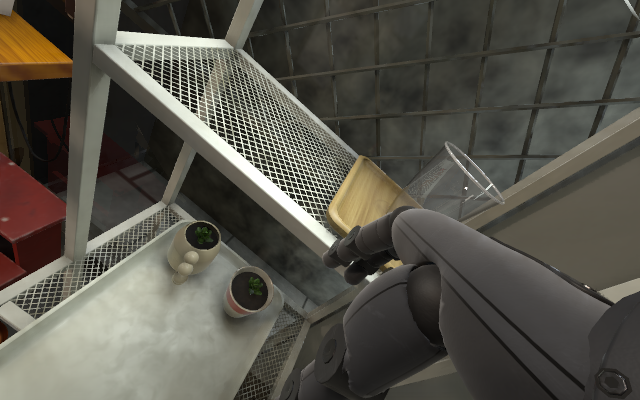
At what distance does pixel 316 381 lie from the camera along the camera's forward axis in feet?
0.337

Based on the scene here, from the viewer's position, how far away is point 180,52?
1.073ft

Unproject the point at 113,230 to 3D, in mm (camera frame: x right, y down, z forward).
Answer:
(-446, 66, 552)

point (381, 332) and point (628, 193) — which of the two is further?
point (628, 193)

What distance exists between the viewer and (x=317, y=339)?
2.559ft

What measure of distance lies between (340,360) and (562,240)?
510 mm

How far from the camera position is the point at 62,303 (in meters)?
0.422

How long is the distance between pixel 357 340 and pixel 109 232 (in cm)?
65.1

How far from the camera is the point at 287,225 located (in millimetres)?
262

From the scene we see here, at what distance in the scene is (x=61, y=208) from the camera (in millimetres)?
760

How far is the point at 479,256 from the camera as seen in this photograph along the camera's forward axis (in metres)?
0.072

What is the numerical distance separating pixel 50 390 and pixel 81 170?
330 millimetres

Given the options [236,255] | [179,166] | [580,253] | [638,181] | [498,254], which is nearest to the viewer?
[498,254]

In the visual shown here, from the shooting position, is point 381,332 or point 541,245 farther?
point 541,245

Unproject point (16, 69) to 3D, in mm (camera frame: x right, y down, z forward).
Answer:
(-524, -225, 441)

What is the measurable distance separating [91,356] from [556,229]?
0.785m

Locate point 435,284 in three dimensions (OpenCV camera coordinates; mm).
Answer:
(34, 25, 76)

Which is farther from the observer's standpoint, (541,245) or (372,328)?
(541,245)

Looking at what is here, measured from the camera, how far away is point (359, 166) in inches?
15.25

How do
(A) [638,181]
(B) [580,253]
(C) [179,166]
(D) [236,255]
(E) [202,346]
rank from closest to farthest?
(A) [638,181] → (B) [580,253] → (E) [202,346] → (C) [179,166] → (D) [236,255]

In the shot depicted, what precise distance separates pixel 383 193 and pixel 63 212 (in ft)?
3.058

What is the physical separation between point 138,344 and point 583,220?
77.3 centimetres

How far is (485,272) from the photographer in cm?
6.5
